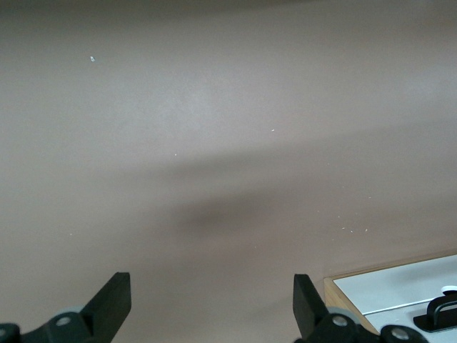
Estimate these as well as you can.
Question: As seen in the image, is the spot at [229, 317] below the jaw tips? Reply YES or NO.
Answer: YES

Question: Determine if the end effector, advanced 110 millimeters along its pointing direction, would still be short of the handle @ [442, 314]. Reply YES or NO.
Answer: YES

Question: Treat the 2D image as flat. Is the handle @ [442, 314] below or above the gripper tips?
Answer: below

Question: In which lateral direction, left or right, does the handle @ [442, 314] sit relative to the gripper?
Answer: right

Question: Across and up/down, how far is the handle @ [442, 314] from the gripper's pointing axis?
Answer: 316 millimeters right; 160 millimeters down

